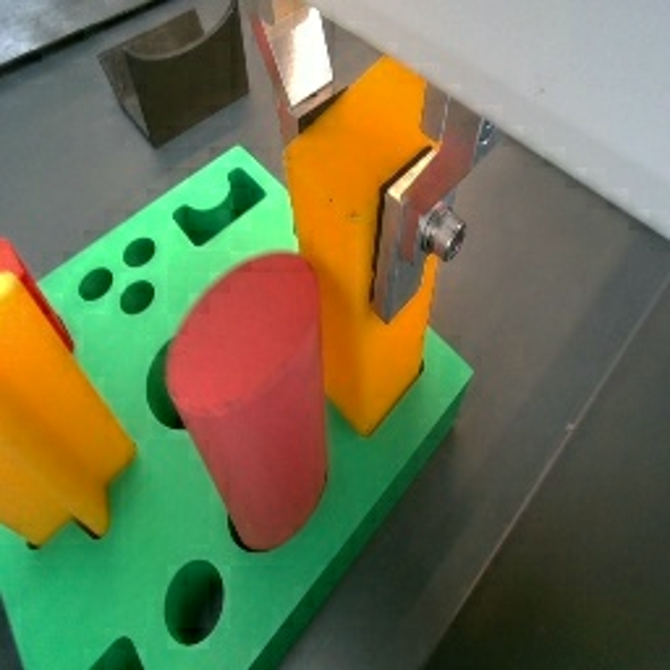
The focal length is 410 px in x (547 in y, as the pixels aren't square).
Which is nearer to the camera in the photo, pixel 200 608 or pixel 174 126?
pixel 200 608

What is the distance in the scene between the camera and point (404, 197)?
123 millimetres

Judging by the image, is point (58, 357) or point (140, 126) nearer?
point (58, 357)

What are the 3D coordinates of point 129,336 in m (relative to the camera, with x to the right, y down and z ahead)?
(-0.121, -0.001, 0.250)

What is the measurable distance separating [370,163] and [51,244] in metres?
0.34

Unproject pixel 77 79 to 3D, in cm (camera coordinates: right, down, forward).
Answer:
(-29.7, -23.0, 48.1)

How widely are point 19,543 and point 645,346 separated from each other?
1.294 ft

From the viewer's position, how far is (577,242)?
35.2cm

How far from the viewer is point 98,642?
0.581ft

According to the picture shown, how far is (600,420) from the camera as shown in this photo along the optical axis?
0.27 meters

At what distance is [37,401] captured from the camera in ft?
0.51

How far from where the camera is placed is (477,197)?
37.8 cm

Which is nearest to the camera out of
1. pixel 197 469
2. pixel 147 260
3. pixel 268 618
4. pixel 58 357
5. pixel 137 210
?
pixel 58 357

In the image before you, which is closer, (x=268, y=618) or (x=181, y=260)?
(x=268, y=618)

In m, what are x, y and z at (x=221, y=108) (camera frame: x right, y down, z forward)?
(-0.116, -0.189, 0.447)

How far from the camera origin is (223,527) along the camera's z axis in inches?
7.80

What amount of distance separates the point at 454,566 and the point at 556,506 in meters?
0.07

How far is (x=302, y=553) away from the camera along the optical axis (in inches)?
7.57

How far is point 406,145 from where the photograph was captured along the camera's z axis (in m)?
0.14

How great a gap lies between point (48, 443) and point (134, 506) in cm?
5.4

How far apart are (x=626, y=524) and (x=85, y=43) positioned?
2.198 ft

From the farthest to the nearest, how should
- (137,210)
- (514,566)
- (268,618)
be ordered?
(137,210) > (514,566) > (268,618)

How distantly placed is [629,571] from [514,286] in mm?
167
